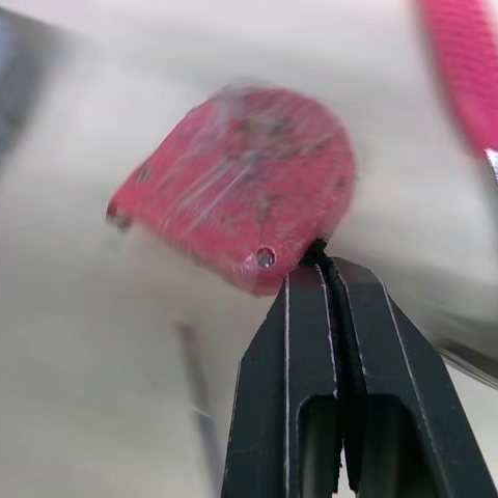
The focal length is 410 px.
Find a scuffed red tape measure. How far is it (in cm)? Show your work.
Pixel: (249, 181)
Edge pixels: (186, 252), (322, 106)
Apparent size = √((322 − 186)² + (252 − 106)²) = 200 px
Physical size ≈ 5.3 cm
Depth = focal length × physical size / apparent size = 410 × 5.3 / 200 = 10.9 cm
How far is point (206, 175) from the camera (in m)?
0.11
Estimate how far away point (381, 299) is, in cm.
7.2
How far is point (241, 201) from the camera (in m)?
0.10
